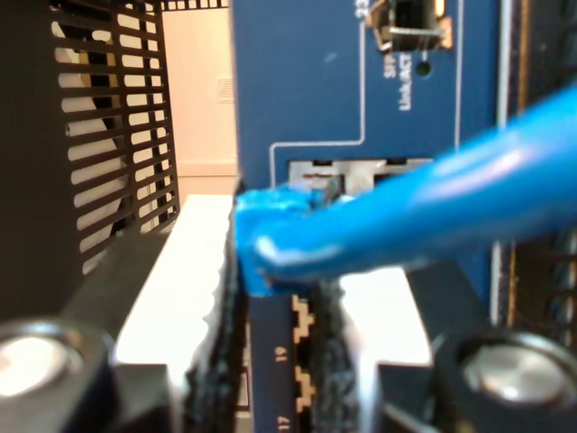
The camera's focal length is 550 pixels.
Question: Pixel [540, 90] — depth?
Answer: 3 in.

Question: How far is it from pixel [189, 253] over to pixel [540, 90]?
Answer: 2 in.

Question: Depth to pixel [485, 279], please.
Answer: 4 in.

Question: Find the distance between pixel [150, 60] and the camera.
Answer: 18 in.

Question: which is nearer, pixel [160, 203] or pixel [172, 309]
Answer: Pixel [172, 309].

